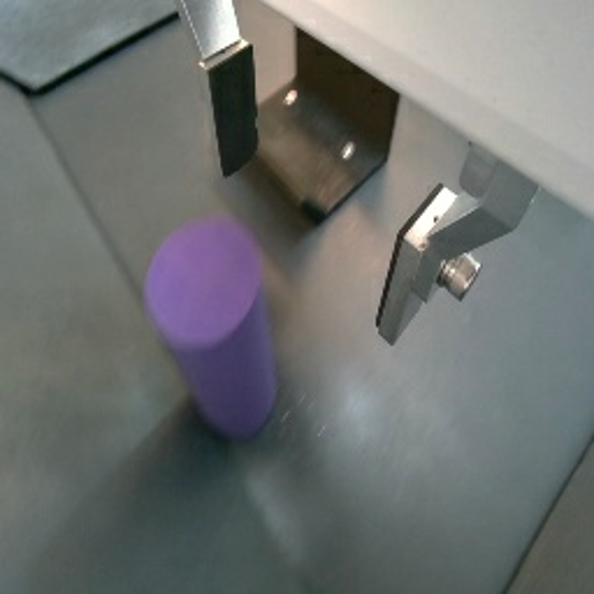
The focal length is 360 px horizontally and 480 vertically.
Seen from the camera, point (x=328, y=89) lies at a depth of 33.4 cm.
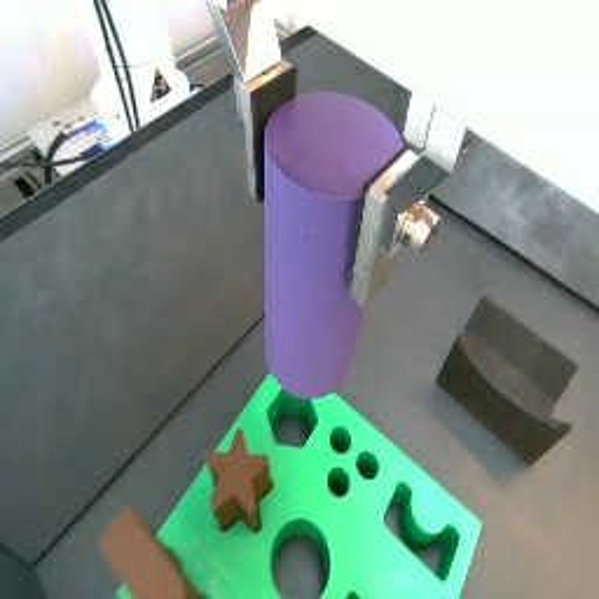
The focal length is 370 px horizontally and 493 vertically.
Seen from the camera, point (x=497, y=108) lies at a depth of 6.5 cm.
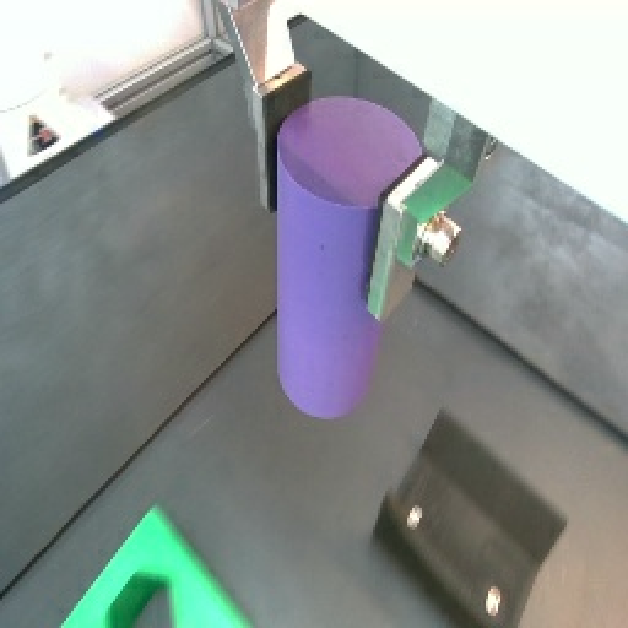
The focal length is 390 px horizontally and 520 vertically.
Seen from the camera, point (x=290, y=513) lies at a depth of 35.8 cm.
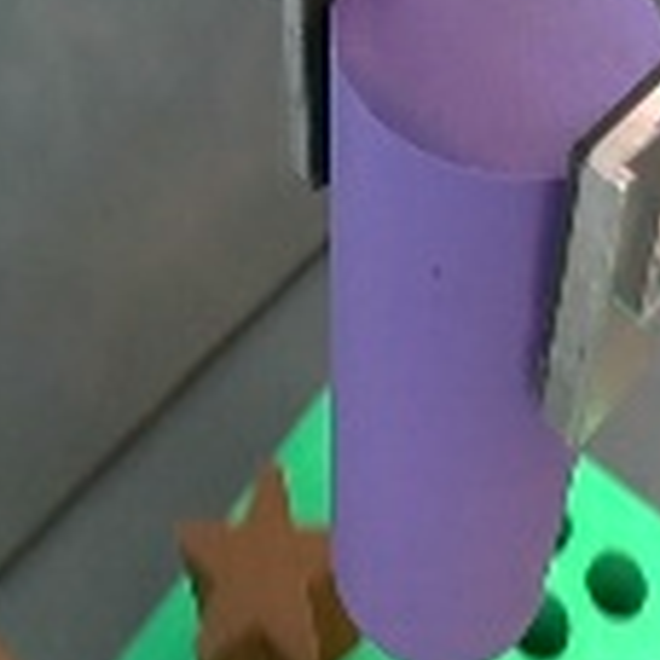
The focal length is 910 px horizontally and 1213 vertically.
Seen from the camera, point (x=535, y=338) lies at a depth of 13.9 cm.
